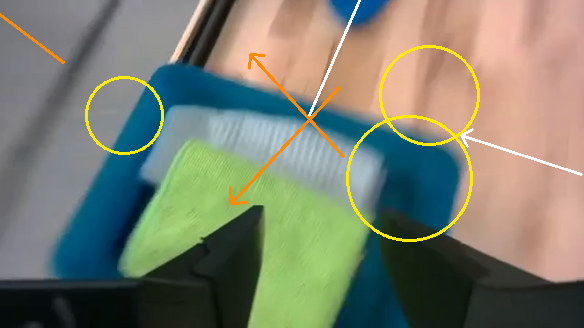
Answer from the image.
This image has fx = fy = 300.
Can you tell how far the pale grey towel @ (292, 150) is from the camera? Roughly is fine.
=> Its depth is about 0.25 metres.
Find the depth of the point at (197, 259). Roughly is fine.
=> Roughly 0.07 metres.
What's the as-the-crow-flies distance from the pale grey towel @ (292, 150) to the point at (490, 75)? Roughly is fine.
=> Just about 0.22 metres.
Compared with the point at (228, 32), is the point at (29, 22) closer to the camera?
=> No
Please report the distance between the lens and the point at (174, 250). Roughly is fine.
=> 0.20 metres from the camera.
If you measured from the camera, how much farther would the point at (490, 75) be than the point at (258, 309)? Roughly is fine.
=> About 0.11 metres.
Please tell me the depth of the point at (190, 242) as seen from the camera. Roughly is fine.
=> 0.20 metres from the camera.
